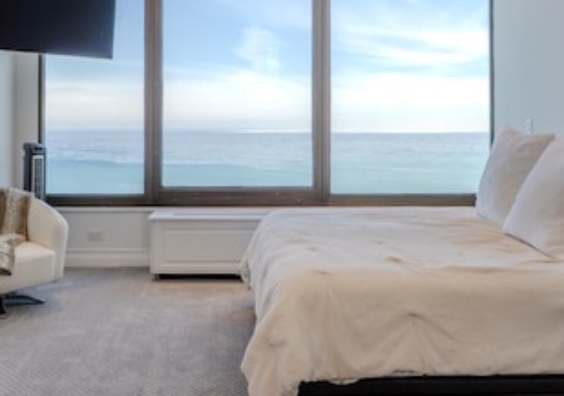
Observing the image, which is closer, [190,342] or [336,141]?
[190,342]

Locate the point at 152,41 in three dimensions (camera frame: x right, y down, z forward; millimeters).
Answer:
(-1175, -1425, 4843)

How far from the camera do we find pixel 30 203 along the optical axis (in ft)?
13.3

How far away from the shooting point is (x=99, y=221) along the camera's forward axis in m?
4.85

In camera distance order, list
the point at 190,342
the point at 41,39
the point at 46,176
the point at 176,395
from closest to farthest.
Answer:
the point at 176,395
the point at 190,342
the point at 41,39
the point at 46,176

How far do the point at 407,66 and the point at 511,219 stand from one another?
2.44m

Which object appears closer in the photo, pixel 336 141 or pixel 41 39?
pixel 41 39

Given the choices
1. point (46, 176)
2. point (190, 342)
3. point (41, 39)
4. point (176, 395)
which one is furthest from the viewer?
point (46, 176)

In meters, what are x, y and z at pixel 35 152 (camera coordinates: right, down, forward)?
(-2.00, -0.38, 4.37)

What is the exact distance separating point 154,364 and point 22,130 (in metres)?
2.83

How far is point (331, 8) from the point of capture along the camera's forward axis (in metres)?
4.94

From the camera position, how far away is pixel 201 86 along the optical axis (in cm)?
493

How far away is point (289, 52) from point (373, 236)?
2532 millimetres

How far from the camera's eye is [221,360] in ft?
9.98

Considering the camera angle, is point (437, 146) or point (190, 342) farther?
point (437, 146)

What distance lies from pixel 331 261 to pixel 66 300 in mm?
2432

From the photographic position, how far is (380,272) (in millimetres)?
2259

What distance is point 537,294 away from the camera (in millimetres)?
2236

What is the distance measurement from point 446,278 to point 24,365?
2.20m

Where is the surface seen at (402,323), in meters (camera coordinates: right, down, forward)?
(0.46, 0.48, 2.20)

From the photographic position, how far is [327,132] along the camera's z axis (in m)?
5.03

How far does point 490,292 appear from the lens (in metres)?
2.23

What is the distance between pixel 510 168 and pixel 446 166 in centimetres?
181
